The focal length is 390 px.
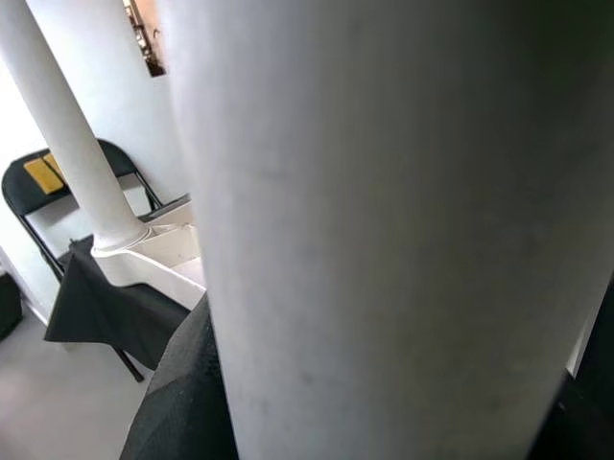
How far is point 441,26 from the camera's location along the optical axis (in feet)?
0.131

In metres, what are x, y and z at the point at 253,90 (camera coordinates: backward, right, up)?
(-0.046, -0.006, 0.016)

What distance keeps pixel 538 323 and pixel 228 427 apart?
0.050 metres

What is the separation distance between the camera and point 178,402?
0.060 m

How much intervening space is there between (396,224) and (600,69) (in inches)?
1.05

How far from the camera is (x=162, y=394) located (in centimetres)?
6.1

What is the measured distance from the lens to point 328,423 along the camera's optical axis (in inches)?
2.26

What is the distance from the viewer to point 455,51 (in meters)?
0.040

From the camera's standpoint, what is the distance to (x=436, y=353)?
0.051 meters

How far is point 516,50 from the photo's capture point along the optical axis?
40 millimetres

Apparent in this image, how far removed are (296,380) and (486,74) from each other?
0.047 m

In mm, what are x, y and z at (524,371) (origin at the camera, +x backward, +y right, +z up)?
(-55, 31, -21)

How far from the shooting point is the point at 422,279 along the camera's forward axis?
0.048 meters

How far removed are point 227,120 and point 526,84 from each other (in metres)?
0.034

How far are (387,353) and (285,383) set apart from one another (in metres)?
0.016

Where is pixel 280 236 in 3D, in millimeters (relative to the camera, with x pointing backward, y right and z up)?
(-50, -3, -1)

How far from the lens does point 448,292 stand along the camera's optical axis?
0.048m

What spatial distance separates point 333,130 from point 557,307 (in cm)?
3.9
